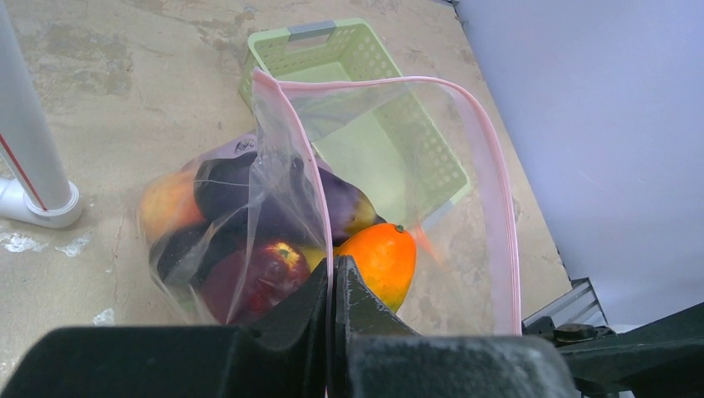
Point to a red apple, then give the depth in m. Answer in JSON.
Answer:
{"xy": [264, 278], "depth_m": 0.219}

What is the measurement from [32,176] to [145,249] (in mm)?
137

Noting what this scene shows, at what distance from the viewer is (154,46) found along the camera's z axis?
16.40 inches

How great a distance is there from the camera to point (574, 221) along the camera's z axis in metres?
0.76

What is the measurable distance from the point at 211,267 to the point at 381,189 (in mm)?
334

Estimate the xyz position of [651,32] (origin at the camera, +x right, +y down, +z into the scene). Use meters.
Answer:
(0.520, -0.300, 0.625)

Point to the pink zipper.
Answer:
(491, 165)

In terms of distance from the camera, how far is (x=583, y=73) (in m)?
0.72

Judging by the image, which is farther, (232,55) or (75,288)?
(232,55)

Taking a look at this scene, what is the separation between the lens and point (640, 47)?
63.9 cm

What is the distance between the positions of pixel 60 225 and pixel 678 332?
43.8 cm

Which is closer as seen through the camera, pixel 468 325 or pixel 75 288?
pixel 75 288

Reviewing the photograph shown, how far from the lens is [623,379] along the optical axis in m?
0.20

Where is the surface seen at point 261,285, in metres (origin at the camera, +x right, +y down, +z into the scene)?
(-0.059, 0.051, 0.218)

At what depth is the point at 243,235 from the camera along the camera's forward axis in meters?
0.23

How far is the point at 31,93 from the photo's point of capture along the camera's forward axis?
0.17 meters

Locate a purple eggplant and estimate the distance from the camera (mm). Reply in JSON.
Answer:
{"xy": [241, 185], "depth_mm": 248}

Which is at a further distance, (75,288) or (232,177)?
(75,288)

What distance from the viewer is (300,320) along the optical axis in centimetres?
8.0

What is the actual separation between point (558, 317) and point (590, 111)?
1.361 ft
